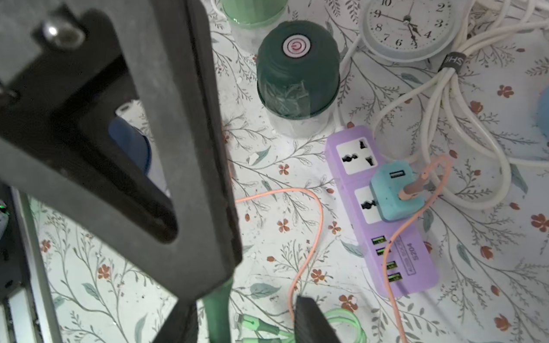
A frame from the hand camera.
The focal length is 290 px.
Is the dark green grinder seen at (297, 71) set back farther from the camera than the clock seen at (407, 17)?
no
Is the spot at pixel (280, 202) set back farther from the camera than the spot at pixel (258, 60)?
yes
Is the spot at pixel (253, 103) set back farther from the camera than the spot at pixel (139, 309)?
yes
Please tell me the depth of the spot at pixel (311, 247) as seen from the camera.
32.3 cm
